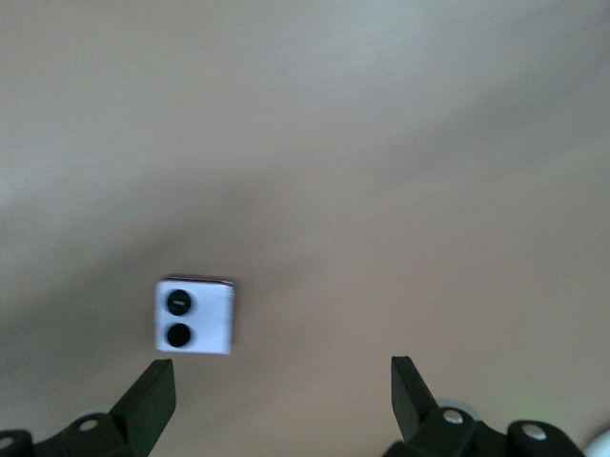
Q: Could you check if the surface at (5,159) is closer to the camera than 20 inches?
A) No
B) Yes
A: B)
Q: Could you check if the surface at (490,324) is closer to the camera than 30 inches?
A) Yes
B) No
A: A)
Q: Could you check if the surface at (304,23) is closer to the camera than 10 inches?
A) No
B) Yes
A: A)
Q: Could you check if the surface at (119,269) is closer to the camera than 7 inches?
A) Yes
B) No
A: B)
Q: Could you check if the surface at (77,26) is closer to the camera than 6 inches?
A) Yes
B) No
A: B)
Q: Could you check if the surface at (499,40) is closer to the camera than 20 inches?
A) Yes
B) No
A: A)
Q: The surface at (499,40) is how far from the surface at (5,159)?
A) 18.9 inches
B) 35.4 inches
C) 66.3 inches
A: A)
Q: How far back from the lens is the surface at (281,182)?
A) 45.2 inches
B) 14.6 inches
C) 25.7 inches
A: B)
